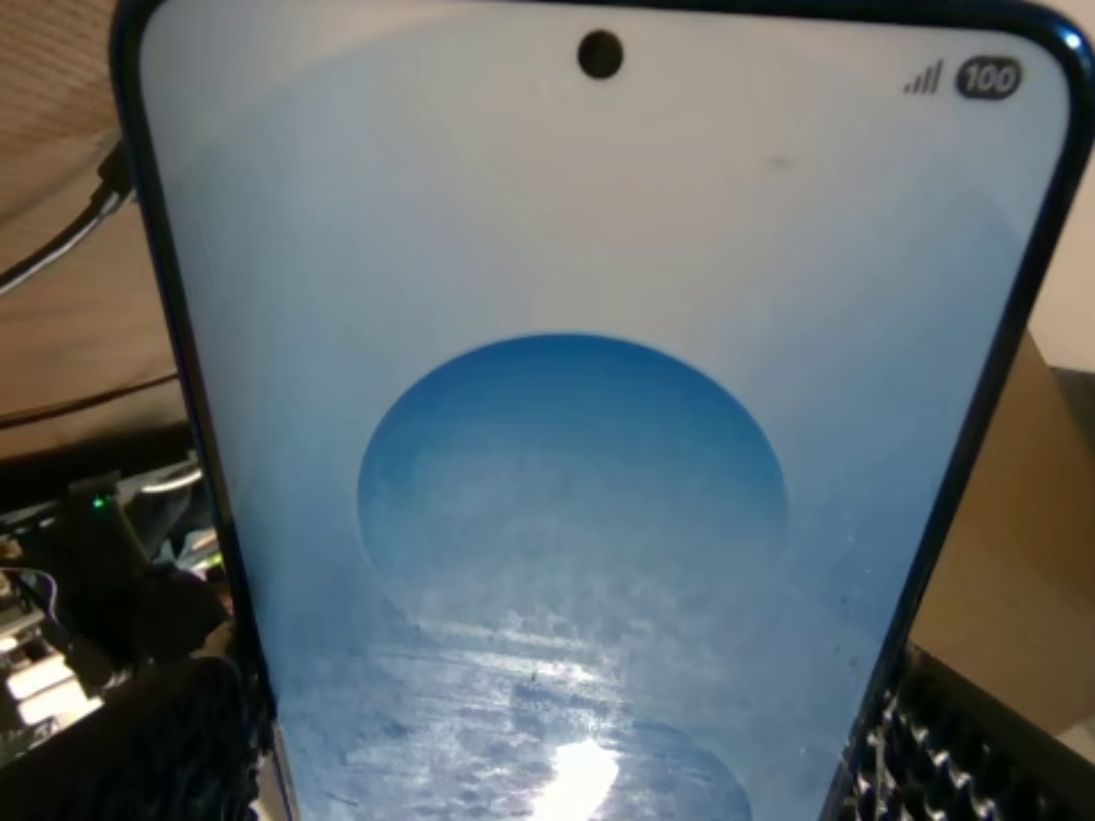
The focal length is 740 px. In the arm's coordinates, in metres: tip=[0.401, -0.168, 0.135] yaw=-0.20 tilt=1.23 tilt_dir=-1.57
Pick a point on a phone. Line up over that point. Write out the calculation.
Phone: at (603, 252)
Going straight down, the gripper lands at: (564, 673)
Offset right in the picture ~ 0.028 m
Offset up in the picture ~ 0.029 m
Picture right, in the arm's axes = (cos(yaw), sin(yaw)) = (cos(-0.20), sin(-0.20)) = (0.980, -0.199)
Picture up, in the arm's axes = (-sin(yaw), cos(yaw)) = (0.199, 0.980)
Move = offset right * picture right + offset up * picture up = 0.028 * (0.980, -0.199) + 0.029 * (0.199, 0.980) = (0.033, 0.023) m
Target = tip + move = (0.401, -0.168) + (0.033, 0.023) = (0.434, -0.145) m
Distance to move = sqrt(0.033**2 + 0.023**2) = 0.040 m
Lined up to begin with (within 0.02 m)? 0.040 >= 0.02, so no
